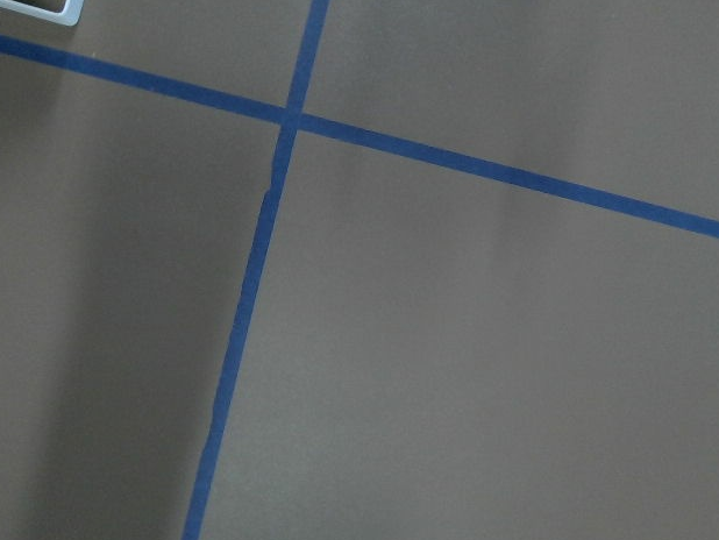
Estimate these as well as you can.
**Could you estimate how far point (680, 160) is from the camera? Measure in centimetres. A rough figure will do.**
33 cm

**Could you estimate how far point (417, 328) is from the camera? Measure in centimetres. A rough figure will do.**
33 cm

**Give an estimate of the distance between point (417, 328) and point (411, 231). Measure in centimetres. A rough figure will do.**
6 cm

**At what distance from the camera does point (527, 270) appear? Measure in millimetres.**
328 mm

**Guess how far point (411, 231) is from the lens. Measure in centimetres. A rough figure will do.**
32 cm

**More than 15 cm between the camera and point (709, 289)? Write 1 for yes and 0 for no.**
1

